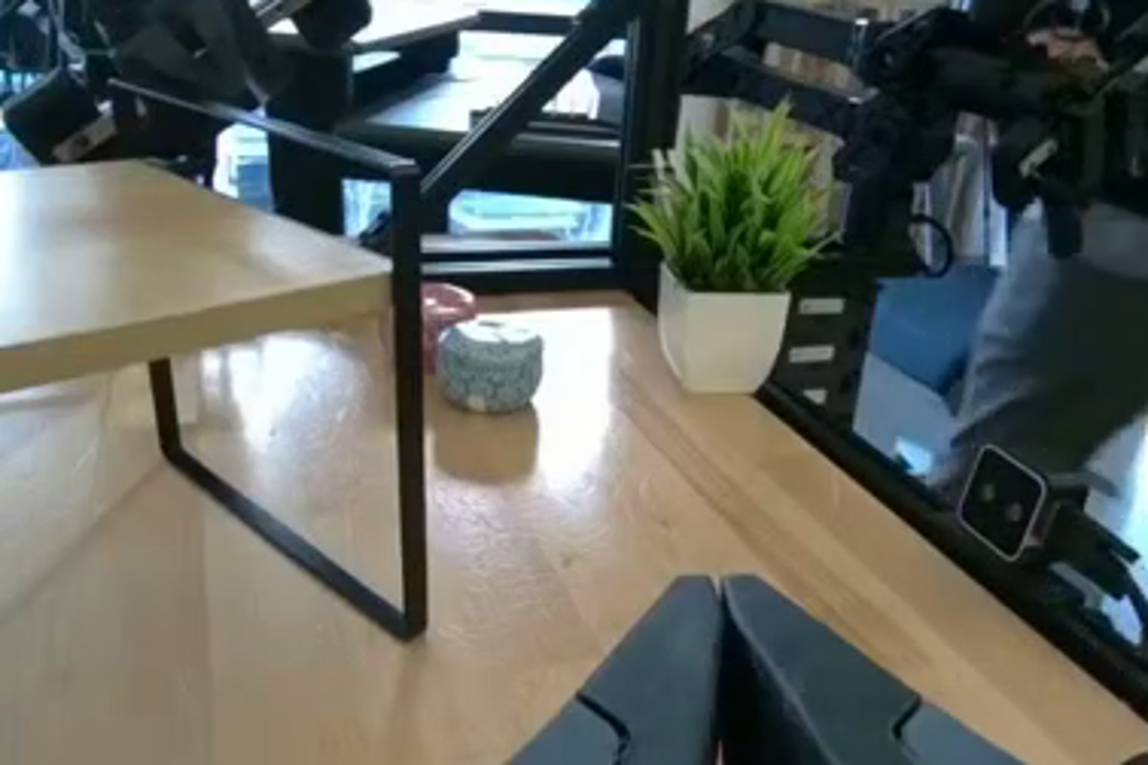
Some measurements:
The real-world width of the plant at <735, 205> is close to 9.7 centimeters.
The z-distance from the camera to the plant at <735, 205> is 56.7 centimeters.
